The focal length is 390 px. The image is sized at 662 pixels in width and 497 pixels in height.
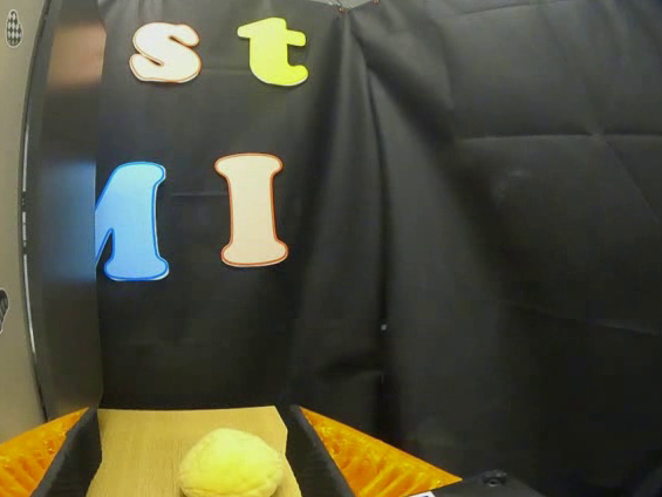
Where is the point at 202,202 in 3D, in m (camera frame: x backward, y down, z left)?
(-0.808, -0.122, 0.287)

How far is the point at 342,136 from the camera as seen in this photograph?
0.942m

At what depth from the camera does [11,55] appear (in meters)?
0.206

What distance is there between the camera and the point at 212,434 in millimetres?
490

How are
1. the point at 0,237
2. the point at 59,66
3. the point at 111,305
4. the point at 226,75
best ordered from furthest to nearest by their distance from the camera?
1. the point at 226,75
2. the point at 111,305
3. the point at 59,66
4. the point at 0,237

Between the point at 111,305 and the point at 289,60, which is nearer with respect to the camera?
the point at 111,305

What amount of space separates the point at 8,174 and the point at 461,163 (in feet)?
2.665

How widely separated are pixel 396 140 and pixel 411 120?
71mm

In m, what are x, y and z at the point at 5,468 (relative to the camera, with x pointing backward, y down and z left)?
(-0.061, 0.078, 0.088)

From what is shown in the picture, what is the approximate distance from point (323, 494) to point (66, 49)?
0.517m

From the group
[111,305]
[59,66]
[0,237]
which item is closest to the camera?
[0,237]

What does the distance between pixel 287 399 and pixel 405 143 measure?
2.558ft

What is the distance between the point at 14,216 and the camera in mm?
250

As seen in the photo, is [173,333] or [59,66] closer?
[59,66]

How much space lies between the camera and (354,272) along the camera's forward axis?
917 millimetres

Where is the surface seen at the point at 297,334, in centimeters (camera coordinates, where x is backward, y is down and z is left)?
(-91.3, 24.1, 7.7)

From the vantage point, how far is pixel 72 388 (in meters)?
0.353

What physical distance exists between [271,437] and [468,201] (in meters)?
0.674

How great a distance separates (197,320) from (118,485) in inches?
18.56

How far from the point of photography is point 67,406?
32.4 centimetres

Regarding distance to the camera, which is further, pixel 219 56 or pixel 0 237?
pixel 219 56

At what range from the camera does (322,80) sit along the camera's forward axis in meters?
0.962

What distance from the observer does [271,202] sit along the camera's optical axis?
0.881 m
